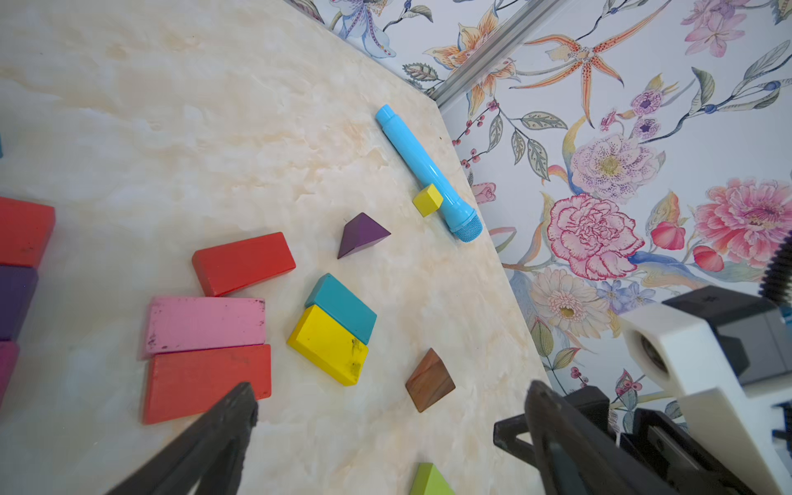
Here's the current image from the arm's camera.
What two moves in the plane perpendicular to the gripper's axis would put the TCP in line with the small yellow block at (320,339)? Left: 2.1 in, then down: 2.6 in
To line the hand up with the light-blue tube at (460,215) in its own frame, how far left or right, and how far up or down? Right: 4.1 in, then down: 2.8 in
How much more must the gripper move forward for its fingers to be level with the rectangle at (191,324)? 2.3 in
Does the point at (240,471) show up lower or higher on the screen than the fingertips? Lower
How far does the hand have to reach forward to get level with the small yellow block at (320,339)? 3.6 in
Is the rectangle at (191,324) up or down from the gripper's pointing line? Down
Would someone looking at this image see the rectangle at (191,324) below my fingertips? No
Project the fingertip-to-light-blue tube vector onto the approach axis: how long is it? 13.1 in
